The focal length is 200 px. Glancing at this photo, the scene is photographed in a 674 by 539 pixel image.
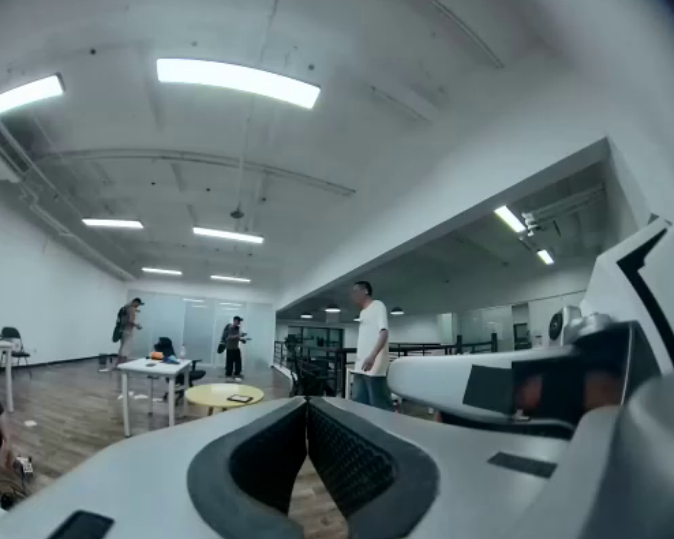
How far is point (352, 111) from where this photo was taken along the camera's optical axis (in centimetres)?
212.7

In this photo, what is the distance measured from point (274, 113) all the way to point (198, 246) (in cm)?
504.2

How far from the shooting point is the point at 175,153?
6.936 ft

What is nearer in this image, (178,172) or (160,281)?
(178,172)

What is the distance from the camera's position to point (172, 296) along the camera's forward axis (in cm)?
561.3

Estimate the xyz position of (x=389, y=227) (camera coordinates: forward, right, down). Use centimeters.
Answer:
(253.4, 64.3, -52.1)

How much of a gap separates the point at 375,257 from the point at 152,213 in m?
4.952

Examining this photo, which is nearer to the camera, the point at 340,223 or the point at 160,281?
the point at 340,223

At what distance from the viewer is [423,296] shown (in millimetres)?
7655

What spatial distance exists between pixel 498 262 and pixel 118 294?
12368 mm

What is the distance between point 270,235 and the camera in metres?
5.227

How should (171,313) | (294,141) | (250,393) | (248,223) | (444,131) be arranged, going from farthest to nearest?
(171,313)
(248,223)
(294,141)
(444,131)
(250,393)

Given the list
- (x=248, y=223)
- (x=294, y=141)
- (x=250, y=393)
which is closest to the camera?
(x=250, y=393)

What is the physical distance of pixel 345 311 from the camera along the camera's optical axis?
7985 mm

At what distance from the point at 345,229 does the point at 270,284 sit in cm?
459.2

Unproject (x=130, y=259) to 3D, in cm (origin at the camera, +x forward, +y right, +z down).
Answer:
(459.3, -636.0, -51.5)

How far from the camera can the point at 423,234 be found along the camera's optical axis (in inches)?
82.68

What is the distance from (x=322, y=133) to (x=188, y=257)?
600.2 centimetres

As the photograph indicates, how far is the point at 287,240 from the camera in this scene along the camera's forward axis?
557.0cm

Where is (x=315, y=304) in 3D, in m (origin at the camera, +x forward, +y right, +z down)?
(7.749, -0.796, 1.353)

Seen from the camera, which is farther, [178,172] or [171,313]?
[171,313]

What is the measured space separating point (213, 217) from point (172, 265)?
134.69 inches

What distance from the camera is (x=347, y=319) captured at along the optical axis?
315.86 inches
